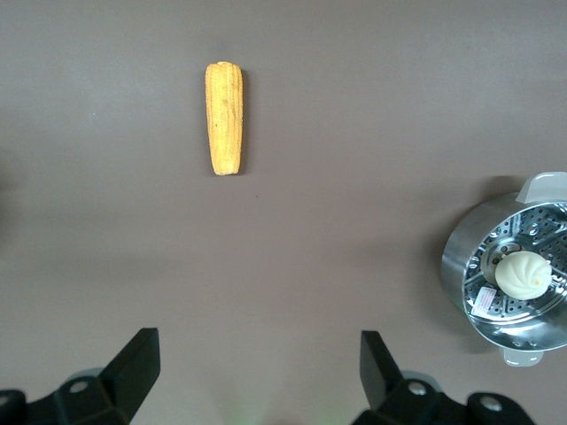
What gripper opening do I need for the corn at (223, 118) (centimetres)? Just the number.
5.1
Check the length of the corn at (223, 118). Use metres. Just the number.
0.155
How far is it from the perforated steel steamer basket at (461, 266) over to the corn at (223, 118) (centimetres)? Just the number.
40.7
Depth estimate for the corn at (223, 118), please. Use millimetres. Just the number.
476
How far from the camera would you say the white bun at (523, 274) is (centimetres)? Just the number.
53.1
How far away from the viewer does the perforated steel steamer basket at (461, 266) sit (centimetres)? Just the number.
50.5
